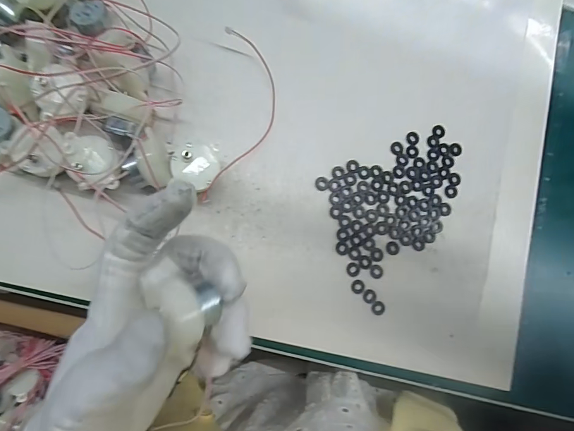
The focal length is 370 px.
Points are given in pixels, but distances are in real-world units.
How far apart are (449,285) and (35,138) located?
30.6 centimetres

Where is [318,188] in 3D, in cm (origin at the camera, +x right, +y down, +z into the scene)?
(2.3, -2.0, 28.3)

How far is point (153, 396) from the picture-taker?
0.598 ft

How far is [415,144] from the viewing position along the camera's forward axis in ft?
1.004

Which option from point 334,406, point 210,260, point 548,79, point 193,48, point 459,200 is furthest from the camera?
point 548,79

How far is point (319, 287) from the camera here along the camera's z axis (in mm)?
271

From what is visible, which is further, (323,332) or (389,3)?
(389,3)

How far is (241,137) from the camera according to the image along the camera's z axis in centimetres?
27.7

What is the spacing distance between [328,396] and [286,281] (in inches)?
3.43

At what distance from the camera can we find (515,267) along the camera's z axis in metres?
0.310

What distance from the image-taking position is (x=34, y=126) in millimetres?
208

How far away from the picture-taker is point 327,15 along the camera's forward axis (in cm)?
30.5

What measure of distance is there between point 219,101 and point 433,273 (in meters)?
0.211

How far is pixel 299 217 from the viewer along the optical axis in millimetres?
277

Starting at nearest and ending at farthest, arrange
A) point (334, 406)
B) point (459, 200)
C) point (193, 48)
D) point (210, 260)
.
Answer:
1. point (210, 260)
2. point (334, 406)
3. point (193, 48)
4. point (459, 200)

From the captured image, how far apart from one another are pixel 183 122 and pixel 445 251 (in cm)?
22.5

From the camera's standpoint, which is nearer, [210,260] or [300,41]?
[210,260]

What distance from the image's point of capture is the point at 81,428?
124mm

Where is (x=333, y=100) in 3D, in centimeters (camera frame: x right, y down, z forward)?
(3.5, -8.9, 29.3)

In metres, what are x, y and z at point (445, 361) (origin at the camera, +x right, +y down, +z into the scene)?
(0.121, 0.113, 0.288)

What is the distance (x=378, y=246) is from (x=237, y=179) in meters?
0.119

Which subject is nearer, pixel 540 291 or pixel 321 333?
pixel 321 333

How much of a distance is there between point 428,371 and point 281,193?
0.175 m
